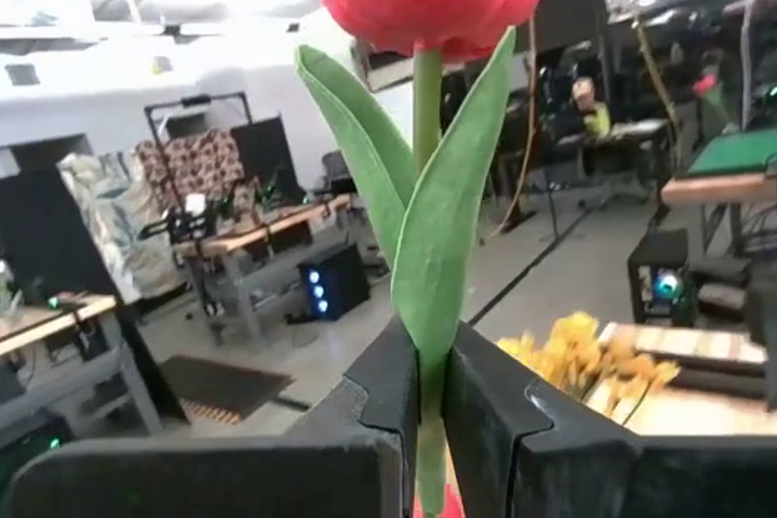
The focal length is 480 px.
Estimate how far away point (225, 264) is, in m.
3.39
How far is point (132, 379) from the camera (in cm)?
266.8
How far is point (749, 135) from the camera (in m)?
2.22
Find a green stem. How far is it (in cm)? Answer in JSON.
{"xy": [426, 89], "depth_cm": 9.1}
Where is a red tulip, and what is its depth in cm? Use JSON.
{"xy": [406, 18], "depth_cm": 8.7}
